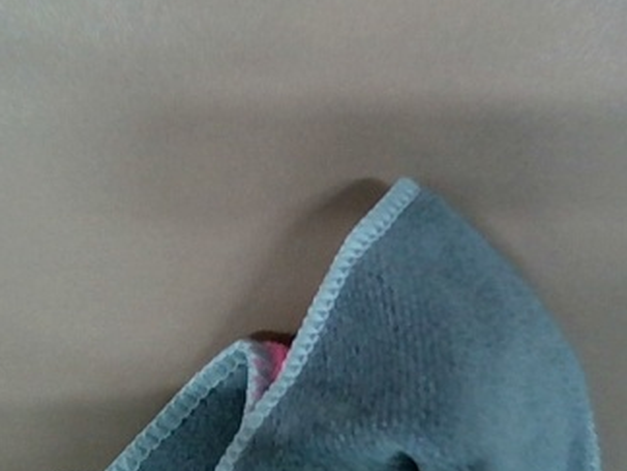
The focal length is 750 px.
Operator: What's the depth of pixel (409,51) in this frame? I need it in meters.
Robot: 0.190
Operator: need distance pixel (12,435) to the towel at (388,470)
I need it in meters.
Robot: 0.099
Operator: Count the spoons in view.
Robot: There are no spoons in view.
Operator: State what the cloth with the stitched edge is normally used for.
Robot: wiping and drying things
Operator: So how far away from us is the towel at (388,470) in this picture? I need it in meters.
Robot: 0.173
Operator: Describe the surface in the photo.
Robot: a plain, beige-brown surface
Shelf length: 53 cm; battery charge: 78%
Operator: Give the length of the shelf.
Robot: 53 cm
